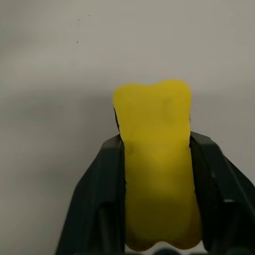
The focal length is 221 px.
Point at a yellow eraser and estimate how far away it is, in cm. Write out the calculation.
Pixel: (157, 166)
Edge pixels: (150, 84), (165, 241)
Size in pixels = √((165 − 150)² + (241 − 84)²) = 158 px
True size ≈ 6.1 cm
Distance from the camera = focal length × true size / size in pixels = 221 × 6.1 / 158 = 8.5 cm
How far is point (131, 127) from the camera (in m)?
0.089
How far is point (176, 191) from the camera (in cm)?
7.8
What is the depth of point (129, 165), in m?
0.083
